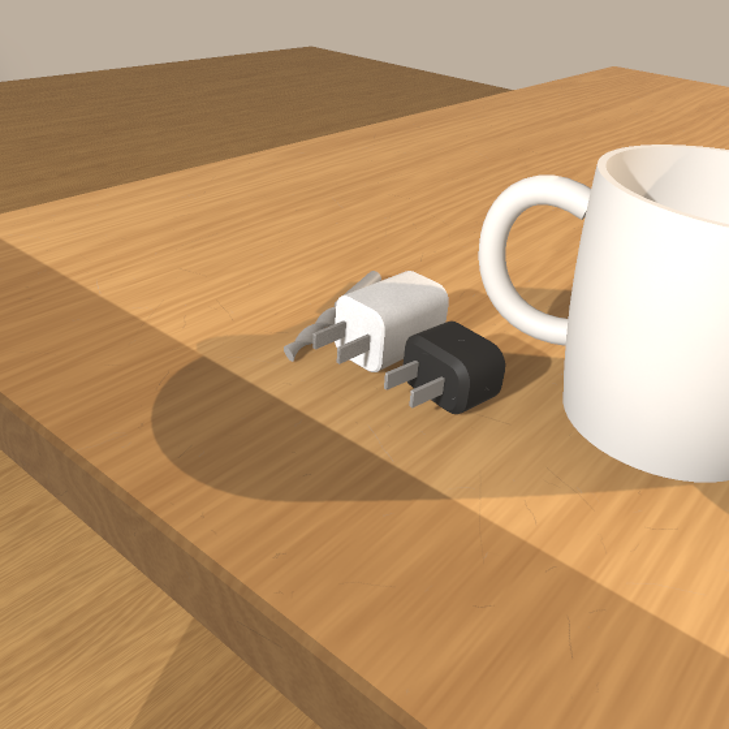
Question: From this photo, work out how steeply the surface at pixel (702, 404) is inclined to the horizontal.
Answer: 83°

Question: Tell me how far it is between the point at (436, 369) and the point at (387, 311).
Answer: 3 cm

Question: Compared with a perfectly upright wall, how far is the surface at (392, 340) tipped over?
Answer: 0°

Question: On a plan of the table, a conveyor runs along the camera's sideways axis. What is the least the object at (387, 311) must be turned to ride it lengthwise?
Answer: 45°

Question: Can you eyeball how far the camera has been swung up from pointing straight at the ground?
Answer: 58°

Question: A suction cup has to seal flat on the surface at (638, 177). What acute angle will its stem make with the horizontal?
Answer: 0°

